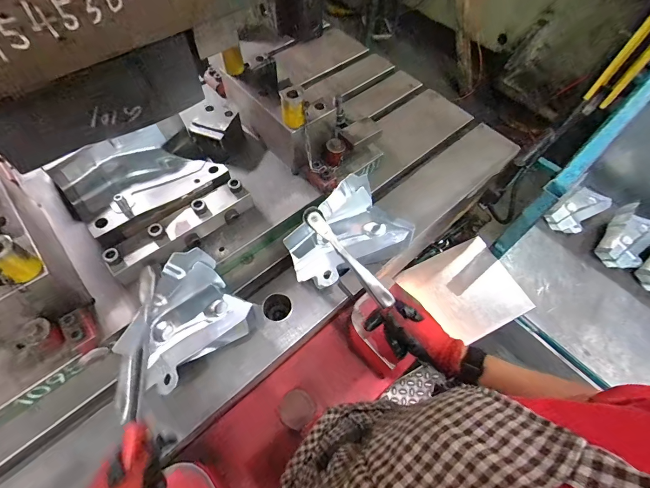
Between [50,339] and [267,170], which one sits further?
[267,170]

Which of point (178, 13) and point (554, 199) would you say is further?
point (554, 199)

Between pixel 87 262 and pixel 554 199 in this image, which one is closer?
pixel 87 262

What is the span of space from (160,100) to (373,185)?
1.693 feet

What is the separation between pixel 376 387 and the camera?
59.0cm

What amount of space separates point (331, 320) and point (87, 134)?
0.444 metres

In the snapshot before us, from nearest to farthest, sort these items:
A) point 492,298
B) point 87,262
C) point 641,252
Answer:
point 87,262 → point 492,298 → point 641,252

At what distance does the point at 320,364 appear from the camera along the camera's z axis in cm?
60.4

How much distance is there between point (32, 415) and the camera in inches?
19.85

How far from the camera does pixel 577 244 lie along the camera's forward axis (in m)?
1.148

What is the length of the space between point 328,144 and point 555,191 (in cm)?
51.6

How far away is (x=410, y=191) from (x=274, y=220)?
36.8cm

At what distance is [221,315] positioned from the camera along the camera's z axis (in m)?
0.514

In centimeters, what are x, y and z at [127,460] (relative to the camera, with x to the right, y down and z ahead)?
(-20.7, 22.6, 35.3)

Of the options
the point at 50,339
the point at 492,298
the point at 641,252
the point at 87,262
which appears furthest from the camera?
the point at 641,252

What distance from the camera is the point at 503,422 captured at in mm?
232

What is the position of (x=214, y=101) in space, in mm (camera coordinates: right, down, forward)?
(-260, -335, 791)

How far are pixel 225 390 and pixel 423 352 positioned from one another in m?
0.318

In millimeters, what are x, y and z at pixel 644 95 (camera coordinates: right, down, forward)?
(1007, -468, 1066)

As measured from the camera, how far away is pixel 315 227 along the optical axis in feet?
1.514

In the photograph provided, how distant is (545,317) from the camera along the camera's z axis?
38.86 inches

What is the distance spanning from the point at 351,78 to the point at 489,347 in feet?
3.164

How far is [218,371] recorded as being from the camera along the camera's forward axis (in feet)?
1.791
